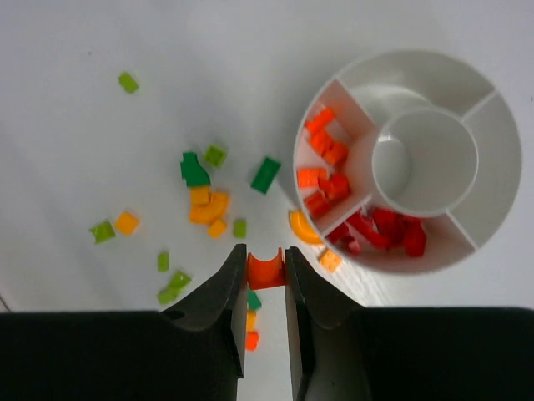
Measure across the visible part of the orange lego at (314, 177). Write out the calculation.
Real size: about 2.3 cm
Opposite edges: (298, 178), (326, 177)
Apparent size = sqrt((326 - 298)^2 + (178 - 177)^2) = 28 px
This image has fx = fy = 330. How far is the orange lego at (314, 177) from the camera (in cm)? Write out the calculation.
Distance = focal length * real size / apparent size = 330 * 2.3 / 28 = 27.1 cm
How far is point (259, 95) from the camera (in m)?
0.301
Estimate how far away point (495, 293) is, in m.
0.309
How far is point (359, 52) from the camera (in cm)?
29.7
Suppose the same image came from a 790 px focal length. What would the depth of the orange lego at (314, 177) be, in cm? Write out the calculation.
Distance = focal length * real size / apparent size = 790 * 2.3 / 28 = 64.9 cm
